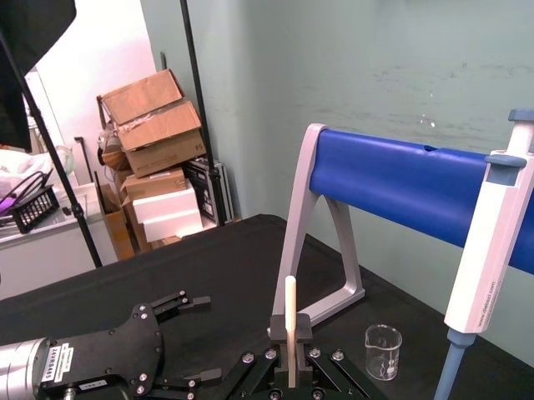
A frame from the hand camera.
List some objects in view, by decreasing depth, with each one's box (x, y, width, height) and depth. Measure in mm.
cardboard box: [100, 184, 34, 76], 2071 mm
cardboard box: [126, 131, 79, 47], 1705 mm
white box: [144, 208, 59, 34], 1698 mm
cardboard box: [118, 168, 69, 33], 1684 mm
cardboard box: [122, 196, 30, 56], 1669 mm
white box: [133, 180, 65, 43], 1665 mm
cardboard box: [117, 101, 84, 50], 1647 mm
cardboard box: [97, 69, 86, 56], 1575 mm
black plastic basket: [10, 185, 49, 48], 1072 mm
black softbox light: [0, 0, 76, 151], 896 mm
glass beaker: [365, 324, 37, 57], 386 mm

